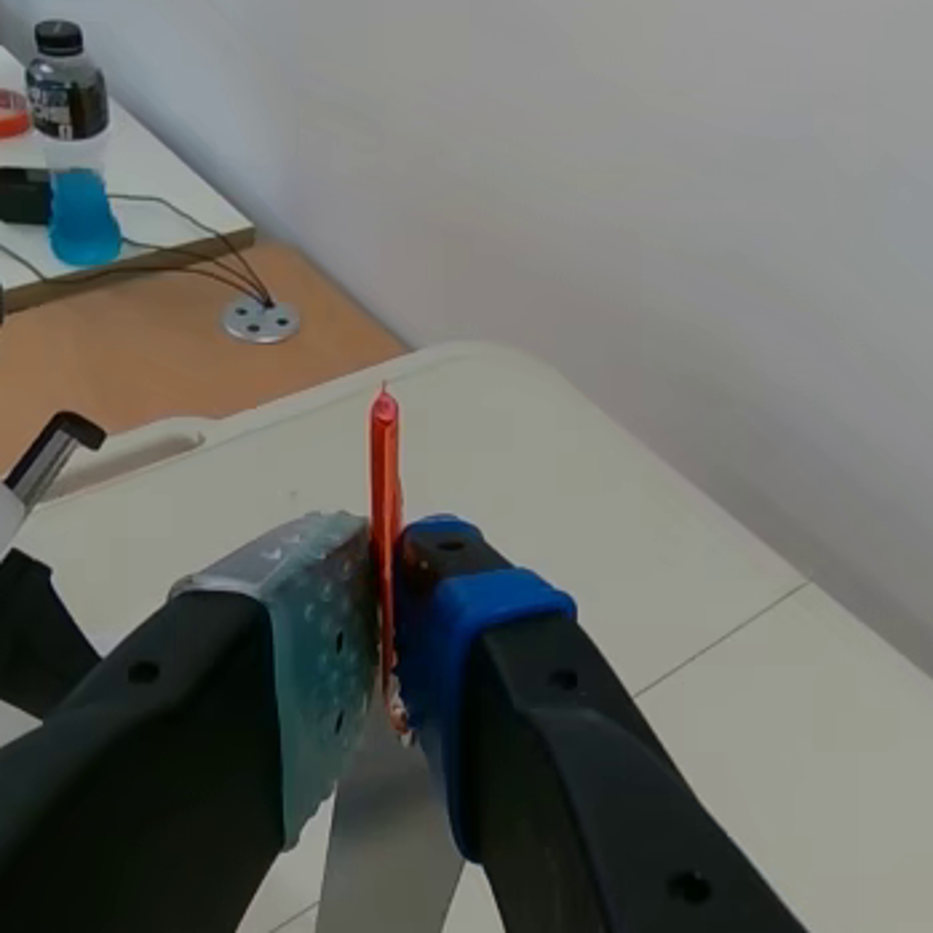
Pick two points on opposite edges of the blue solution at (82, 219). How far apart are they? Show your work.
True size ~ 9.1 cm
Edge pixels: (74, 171), (90, 266)
Size in the image = sqrt((90 - 74)**2 + (266 - 171)**2) = 96 px
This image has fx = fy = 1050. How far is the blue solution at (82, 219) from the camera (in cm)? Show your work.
Distance from the camera = focal length * true size / size in the image = 1050 * 9.1 / 96 = 99.5 cm
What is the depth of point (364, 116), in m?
0.95
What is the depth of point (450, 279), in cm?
95.2
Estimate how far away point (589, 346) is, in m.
0.85
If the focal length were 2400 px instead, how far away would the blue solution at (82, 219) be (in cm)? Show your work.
Distance from the camera = focal length * true size / size in the image = 2400 * 9.1 / 96 = 227.5 cm
